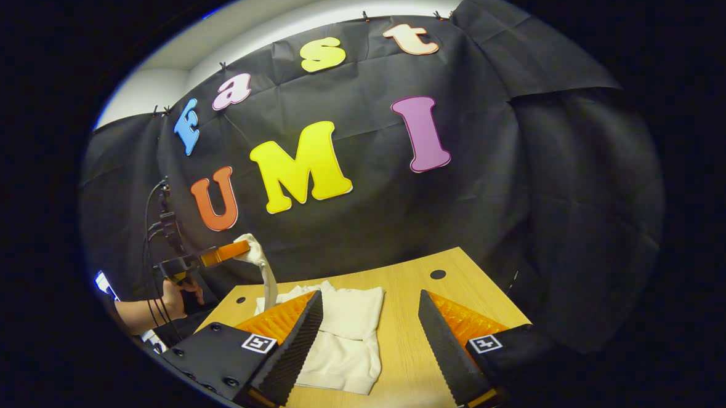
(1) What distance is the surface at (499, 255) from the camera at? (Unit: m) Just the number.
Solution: 0.698
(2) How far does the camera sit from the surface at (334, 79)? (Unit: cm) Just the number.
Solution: 62.7
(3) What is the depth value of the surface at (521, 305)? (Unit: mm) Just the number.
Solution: 602
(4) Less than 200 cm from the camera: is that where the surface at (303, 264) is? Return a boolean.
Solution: true
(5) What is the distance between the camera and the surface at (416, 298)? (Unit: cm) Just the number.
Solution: 50.3
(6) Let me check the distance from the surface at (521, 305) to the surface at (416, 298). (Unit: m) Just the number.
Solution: 0.674
